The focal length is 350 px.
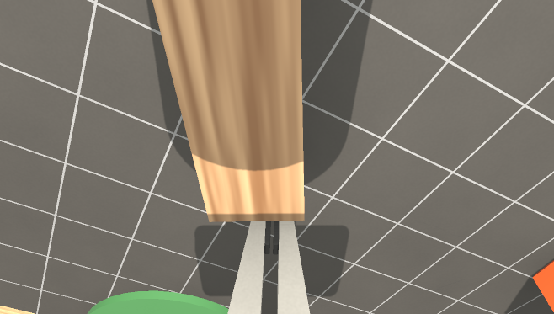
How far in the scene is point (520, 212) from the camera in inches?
5.25

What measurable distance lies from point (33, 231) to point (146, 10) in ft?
0.36

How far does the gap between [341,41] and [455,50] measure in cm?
3.1

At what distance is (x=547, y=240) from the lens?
14.3 centimetres

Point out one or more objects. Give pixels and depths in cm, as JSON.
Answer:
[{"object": "block", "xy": [236, 72], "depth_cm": 7.3}]

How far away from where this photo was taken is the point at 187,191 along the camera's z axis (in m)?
0.13

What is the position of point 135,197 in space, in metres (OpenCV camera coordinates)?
(-0.053, 0.015, 0.135)

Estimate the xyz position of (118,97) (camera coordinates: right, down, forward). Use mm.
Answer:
(-48, -18, 108)

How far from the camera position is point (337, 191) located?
13.0 centimetres

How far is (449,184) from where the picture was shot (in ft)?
0.41

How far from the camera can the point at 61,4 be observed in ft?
0.30

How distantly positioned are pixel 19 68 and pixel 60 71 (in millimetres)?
11

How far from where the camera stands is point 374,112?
4.27 inches

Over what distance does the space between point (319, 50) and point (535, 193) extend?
97 millimetres

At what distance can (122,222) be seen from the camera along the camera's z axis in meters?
0.14
